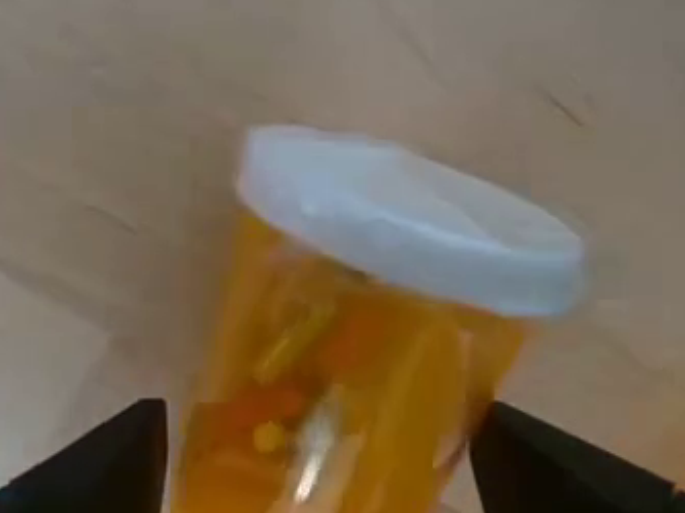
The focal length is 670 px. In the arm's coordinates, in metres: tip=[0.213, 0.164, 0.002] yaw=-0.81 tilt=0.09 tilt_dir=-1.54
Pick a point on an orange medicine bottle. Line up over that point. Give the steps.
Orange medicine bottle: at (339, 405)
Spot straight below the gripper: (331, 423)
Offset right in the picture ≈ 0.000 m
Offset up in the picture ≈ 0.008 m
Picture right, in the arm's axes = (cos(yaw), sin(yaw)) = (cos(-0.81), sin(-0.81)) = (0.689, -0.724)
Picture up, in the arm's axes = (-sin(yaw), cos(yaw)) = (0.724, 0.689)
Move = offset right · picture right + offset up · picture up = 0.000 · (0.689, -0.724) + 0.008 · (0.724, 0.689) = (0.006, 0.006) m
Goal = tip + move = (0.213, 0.164) + (0.006, 0.006) = (0.219, 0.170) m
Distance to move = √(0.006² + 0.006²) = 0.008 m
Lined up before moving (within 0.02 m)? 0.008 < 0.02, so yes
